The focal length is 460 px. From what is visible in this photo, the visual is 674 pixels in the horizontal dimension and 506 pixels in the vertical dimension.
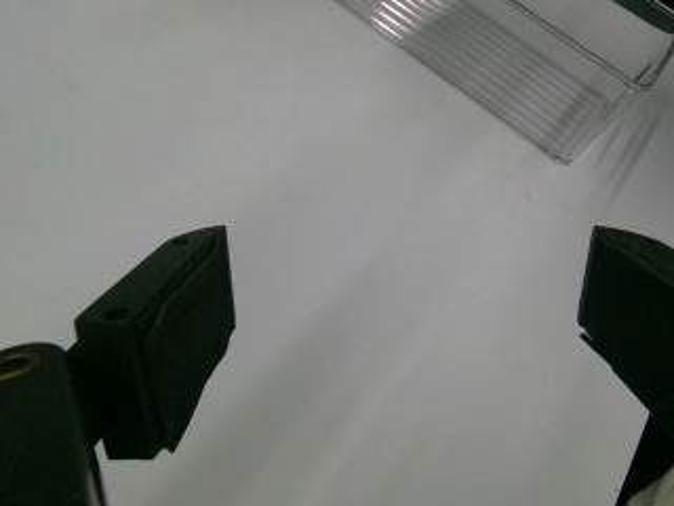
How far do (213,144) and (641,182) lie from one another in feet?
0.954

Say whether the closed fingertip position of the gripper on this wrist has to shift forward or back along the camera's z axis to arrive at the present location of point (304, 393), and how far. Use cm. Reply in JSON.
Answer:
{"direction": "forward", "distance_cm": 9.6}

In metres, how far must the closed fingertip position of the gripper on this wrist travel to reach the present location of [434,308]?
0.132

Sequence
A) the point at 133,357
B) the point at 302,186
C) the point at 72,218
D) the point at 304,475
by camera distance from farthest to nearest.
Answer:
1. the point at 302,186
2. the point at 72,218
3. the point at 304,475
4. the point at 133,357

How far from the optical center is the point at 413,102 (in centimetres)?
30.5

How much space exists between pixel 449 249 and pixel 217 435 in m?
0.150

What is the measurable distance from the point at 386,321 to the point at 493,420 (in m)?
0.070

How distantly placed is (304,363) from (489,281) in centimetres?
11.3

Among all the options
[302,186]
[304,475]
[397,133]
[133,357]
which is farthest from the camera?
[397,133]

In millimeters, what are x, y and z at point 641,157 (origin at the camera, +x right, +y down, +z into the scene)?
(228, -72, 320)

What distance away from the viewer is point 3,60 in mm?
265

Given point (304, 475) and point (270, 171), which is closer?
point (304, 475)

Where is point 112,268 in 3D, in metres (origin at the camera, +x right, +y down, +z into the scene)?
(-0.103, 0.007, 0.220)

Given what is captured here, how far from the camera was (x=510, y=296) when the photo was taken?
0.248 metres

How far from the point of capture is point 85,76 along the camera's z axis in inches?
10.57

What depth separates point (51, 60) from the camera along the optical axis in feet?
0.887

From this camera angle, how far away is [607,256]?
0.087 m

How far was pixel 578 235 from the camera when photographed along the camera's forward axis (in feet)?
0.906

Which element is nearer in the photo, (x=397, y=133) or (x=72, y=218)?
(x=72, y=218)

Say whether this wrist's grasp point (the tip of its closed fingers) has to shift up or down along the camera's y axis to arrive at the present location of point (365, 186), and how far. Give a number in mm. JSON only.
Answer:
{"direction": "up", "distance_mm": 45}

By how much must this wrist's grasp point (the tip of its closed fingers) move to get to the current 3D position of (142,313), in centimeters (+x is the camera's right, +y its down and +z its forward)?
(-5.0, 0.3, -3.9)

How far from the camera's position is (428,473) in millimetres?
199

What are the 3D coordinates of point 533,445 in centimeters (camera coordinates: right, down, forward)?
(9.5, 9.3, 21.2)

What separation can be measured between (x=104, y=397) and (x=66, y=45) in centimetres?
27.7

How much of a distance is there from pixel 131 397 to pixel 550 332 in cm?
22.7

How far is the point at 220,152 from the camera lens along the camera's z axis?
260 mm

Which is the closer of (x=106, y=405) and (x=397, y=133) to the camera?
(x=106, y=405)
